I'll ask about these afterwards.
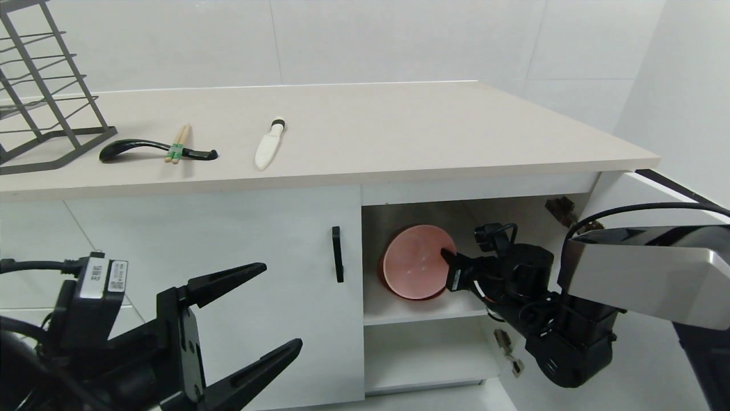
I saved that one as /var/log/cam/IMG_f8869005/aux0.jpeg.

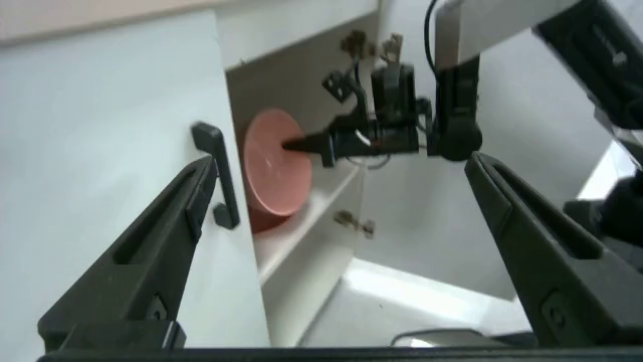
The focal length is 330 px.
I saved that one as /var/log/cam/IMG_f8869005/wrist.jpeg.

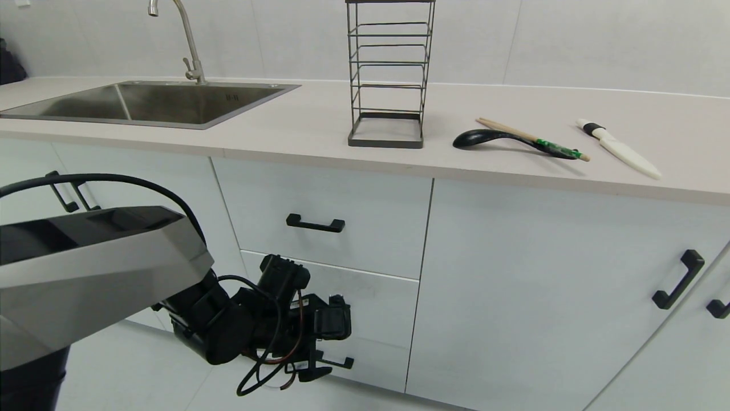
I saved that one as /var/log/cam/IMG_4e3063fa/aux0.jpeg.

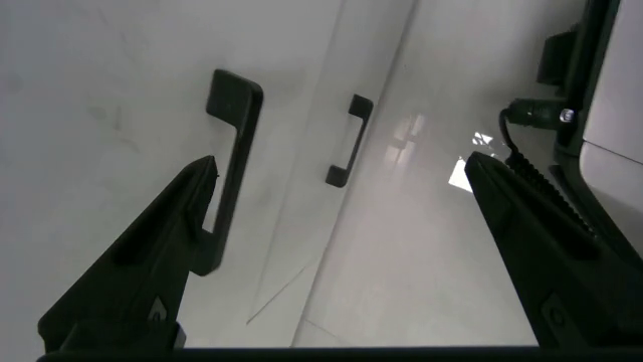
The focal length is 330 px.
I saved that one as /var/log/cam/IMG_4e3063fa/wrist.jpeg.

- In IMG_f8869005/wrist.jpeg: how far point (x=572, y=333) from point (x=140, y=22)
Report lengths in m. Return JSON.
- {"estimate_m": 0.221}
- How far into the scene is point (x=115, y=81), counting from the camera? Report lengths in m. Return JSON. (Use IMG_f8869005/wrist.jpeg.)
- {"estimate_m": 0.171}
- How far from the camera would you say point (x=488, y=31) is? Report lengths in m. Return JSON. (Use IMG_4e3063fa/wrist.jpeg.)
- {"estimate_m": 0.451}
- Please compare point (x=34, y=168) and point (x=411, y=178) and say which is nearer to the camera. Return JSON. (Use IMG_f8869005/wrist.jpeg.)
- {"estimate": "point (x=34, y=168)"}
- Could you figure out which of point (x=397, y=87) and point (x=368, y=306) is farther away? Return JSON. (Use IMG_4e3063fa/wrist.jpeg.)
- {"estimate": "point (x=368, y=306)"}
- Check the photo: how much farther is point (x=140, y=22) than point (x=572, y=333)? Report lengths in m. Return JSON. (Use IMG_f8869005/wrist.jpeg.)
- {"estimate_m": 0.097}
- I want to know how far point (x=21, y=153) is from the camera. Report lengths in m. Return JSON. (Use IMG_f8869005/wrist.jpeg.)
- {"estimate_m": 0.144}
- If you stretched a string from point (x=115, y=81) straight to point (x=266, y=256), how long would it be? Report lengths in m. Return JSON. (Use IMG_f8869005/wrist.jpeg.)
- {"estimate_m": 0.342}
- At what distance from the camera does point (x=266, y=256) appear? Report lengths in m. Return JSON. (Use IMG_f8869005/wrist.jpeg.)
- {"estimate_m": 0.474}
